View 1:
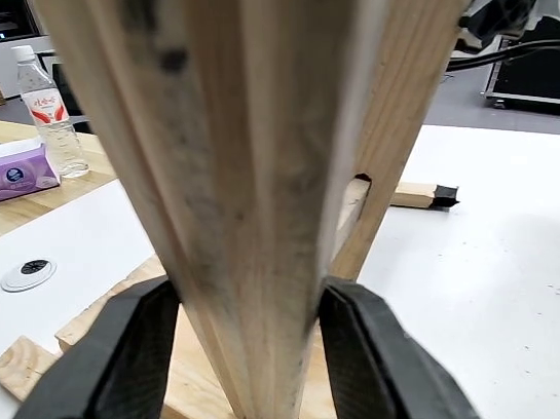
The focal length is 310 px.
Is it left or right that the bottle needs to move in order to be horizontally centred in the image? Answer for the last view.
right
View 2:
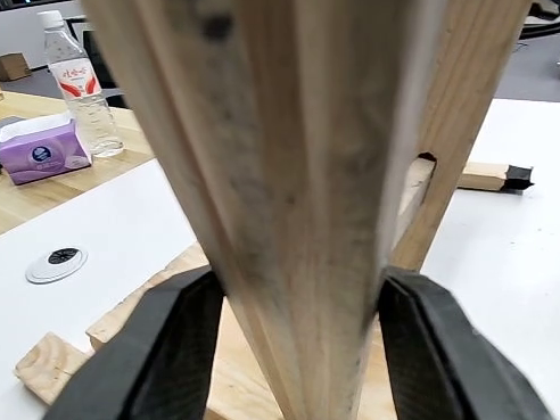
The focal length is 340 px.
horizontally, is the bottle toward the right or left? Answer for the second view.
left
